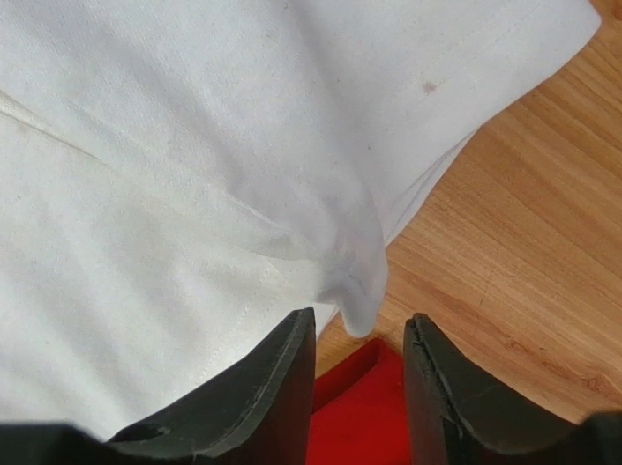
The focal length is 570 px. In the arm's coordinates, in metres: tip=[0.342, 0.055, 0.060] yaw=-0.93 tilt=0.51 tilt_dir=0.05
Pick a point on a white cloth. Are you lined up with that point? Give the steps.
White cloth: at (138, 129)
Where the gripper would land: (333, 278)
Gap right in the picture ≈ -0.048 m
Gap up in the picture ≈ 0.048 m
Picture right, in the arm's axes = (cos(yaw), sin(yaw)) = (cos(-0.93), sin(-0.93)) = (0.598, -0.802)
Picture up, in the arm's axes = (-sin(yaw), cos(yaw)) = (0.802, 0.598)
Move = gap right × picture right + gap up × picture up = -0.048 × (0.598, -0.802) + 0.048 × (0.802, 0.598) = (0.010, 0.067) m
Goal = tip + move = (0.342, 0.055) + (0.010, 0.067) = (0.352, 0.122) m
Distance to move = √(0.010² + 0.067²) = 0.068 m
Lined up (within 0.02 m)? 0.068 ≥ 0.02, so no
